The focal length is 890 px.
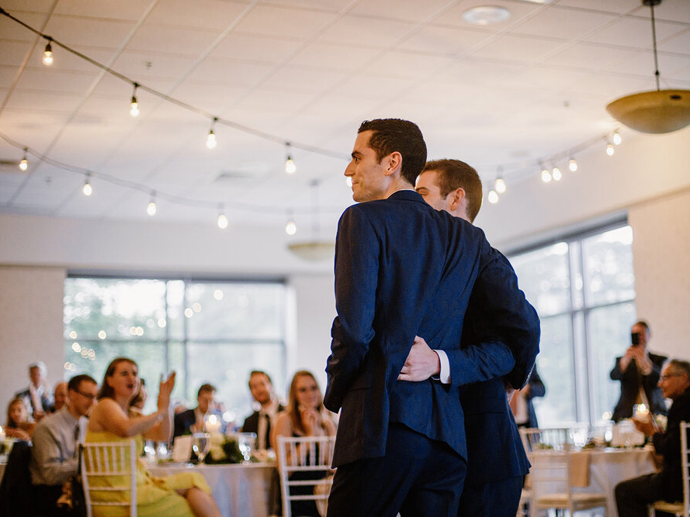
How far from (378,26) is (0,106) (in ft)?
11.1

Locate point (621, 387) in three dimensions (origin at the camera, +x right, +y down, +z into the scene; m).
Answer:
(2.38, 1.11, 7.70)

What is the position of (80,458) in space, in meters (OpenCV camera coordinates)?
(-1.39, 1.05, 4.67)

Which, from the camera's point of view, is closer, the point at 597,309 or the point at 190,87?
the point at 190,87

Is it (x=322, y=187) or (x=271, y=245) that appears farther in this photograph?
(x=271, y=245)

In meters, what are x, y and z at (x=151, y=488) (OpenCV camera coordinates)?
(-1.03, 1.23, 4.76)

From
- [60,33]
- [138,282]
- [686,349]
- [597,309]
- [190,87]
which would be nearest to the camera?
[60,33]

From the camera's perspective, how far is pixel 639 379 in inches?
292

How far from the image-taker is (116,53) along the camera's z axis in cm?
617

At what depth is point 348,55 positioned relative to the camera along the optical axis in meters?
6.36

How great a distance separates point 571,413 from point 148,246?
591cm

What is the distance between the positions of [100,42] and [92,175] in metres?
3.78

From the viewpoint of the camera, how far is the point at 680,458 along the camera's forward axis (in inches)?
213

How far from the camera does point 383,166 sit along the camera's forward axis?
193 cm

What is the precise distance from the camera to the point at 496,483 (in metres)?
1.91

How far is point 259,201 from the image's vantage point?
36.7 ft

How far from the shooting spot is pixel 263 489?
17.2 feet

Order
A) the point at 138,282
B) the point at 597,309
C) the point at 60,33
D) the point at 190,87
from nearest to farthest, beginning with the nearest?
the point at 60,33 < the point at 190,87 < the point at 597,309 < the point at 138,282

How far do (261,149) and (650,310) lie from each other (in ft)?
13.5

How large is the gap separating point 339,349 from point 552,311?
381 inches

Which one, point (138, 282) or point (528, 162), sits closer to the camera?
point (528, 162)

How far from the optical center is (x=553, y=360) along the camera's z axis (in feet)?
36.3

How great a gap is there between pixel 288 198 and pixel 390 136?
366 inches
